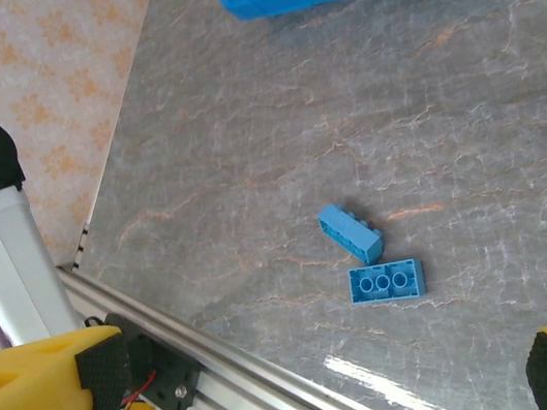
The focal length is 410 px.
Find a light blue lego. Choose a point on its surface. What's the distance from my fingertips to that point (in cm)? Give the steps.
Where the fingertips would meet: pixel (327, 344), depth ~ 9.3 cm
Light blue lego: pixel (398, 279), depth ~ 35.4 cm
Forward = object depth - fingertip depth = 35.4 - 9.3 = 26.1 cm
Right of the fingertips ~ 6.3 cm
Down from the fingertips ~ 4.1 cm
Straight-line distance = sqrt(forward**2 + right**2 + down**2) = sqrt(26.1**2 + 6.3**2 + 4.1**2) = 27.2 cm
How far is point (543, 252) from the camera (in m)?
0.31
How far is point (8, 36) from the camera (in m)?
0.61
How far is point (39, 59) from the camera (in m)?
0.65
